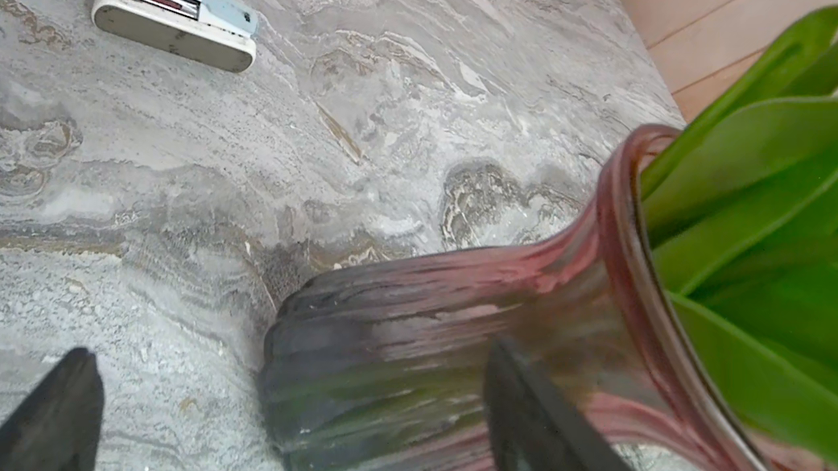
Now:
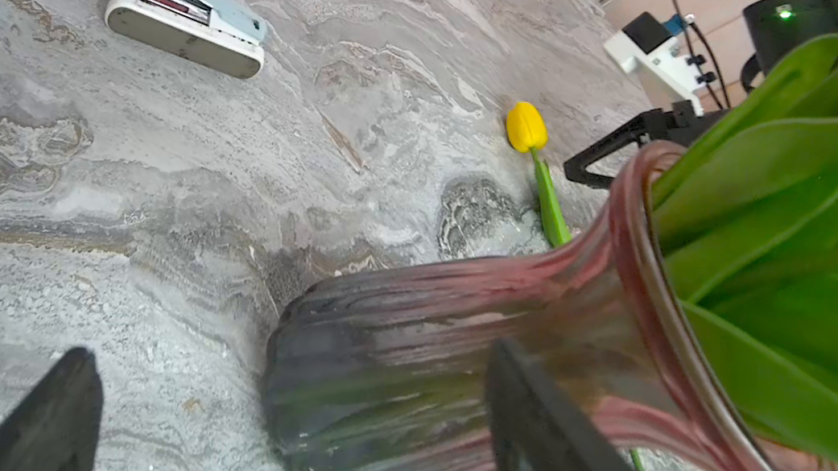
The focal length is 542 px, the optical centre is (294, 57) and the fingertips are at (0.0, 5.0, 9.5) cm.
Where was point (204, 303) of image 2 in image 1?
[199, 301]
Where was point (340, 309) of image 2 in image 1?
[339, 303]
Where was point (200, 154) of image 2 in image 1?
[193, 150]
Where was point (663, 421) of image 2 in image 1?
[656, 418]
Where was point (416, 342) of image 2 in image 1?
[412, 337]
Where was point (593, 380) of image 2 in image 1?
[586, 376]
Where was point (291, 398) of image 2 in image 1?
[289, 394]
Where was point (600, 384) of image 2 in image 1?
[593, 380]
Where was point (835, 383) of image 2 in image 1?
[830, 380]
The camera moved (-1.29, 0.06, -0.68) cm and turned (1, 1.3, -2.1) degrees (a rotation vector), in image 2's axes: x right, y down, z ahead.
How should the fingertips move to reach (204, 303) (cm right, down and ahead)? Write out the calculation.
In image 1: (199, 301)
Lens distortion: small
Corrected for the turn = (199, 301) rotated by (-1, -1.3, 2.1) degrees = (176, 310)
Disparity in x = 176 - 204 = -28 px
Pixels from centre = 176 - 294 = -118 px
Depth = (focal length · move right - pixels from centre · move ahead) / disparity = (542 · (-1.29) - (-118) · (-0.68)) / (-28) = (-699.18 - 80.24) / (-28) = -779.42 / (-28) = 27.8 cm
Right of the camera ≈ -4.6 cm
Down from the camera ≈ 11.8 cm
Offset = (right, down, depth) - fingertips = (-4.6, 11.8, 27.8) - (0.0, 5.0, 9.5) = (-4.6, 6.8, 18.3) cm
Between the fingers? no
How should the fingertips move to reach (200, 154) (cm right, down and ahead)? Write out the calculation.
In image 1: (193, 150)
Lens distortion: small
Corrected for the turn = (193, 150) rotated by (-1, -1.3, 2.1) degrees = (176, 156)
Disparity in x = 176 - 200 = -24 px
Pixels from centre = 176 - 294 = -118 px
Depth = (focal length · move right - pixels from centre · move ahead) / disparity = (542 · (-1.29) - (-118) · (-0.68)) / (-24) = (-699.18 - 80.24) / (-24) = -779.42 / (-24) = 32.5 cm
Right of the camera ≈ -5.6 cm
Down from the camera ≈ 5.4 cm
Offset = (right, down, depth) - fingertips = (-5.6, 5.4, 32.5) - (0.0, 5.0, 9.5) = (-5.6, 0.4, 23.0) cm
Between the fingers? no
